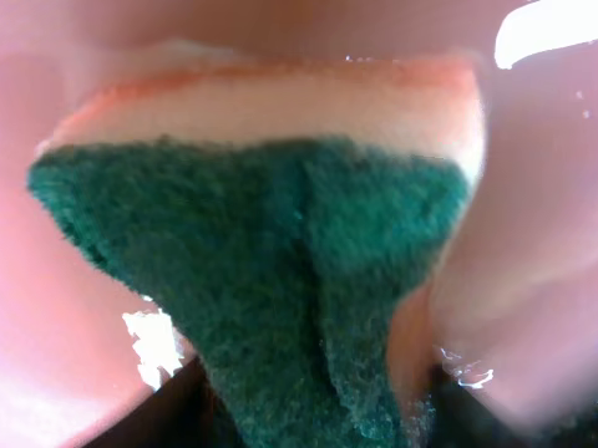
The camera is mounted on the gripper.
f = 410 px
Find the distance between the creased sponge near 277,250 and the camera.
I'd say 5.9 centimeters.
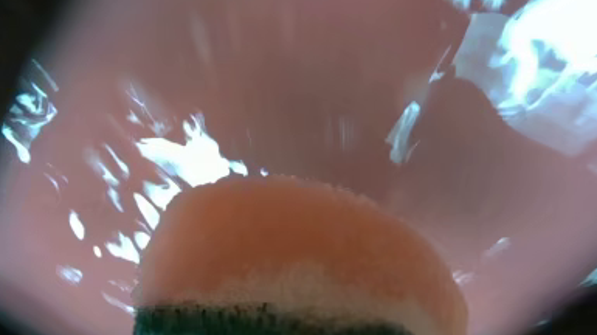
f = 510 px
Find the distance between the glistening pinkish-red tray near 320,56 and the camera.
I'd say 13.9 centimeters.
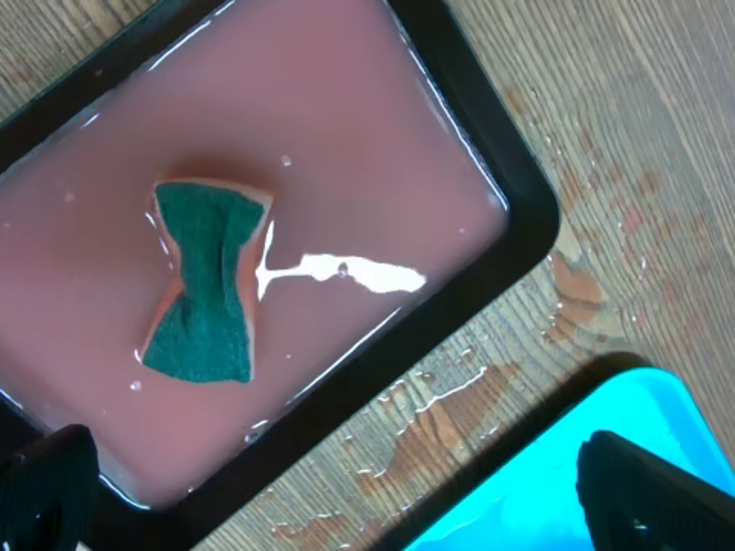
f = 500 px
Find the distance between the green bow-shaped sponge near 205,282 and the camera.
I'd say 21.4 centimeters.
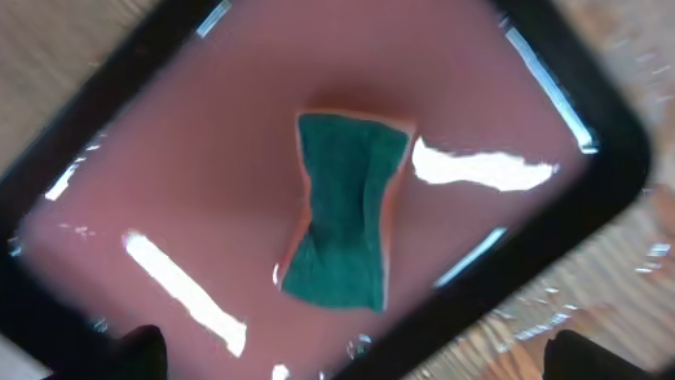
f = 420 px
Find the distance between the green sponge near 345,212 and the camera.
I'd say 18.9 centimeters.
